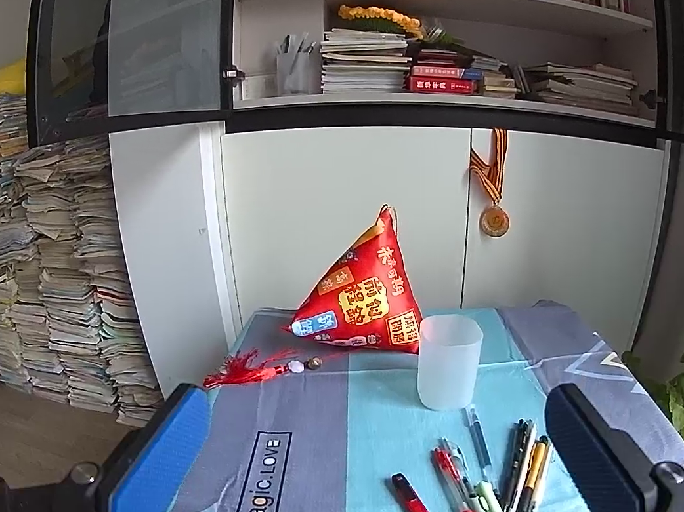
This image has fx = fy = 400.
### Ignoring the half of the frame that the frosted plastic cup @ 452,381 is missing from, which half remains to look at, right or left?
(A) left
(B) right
B

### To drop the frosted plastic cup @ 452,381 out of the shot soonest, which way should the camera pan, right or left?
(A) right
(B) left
B

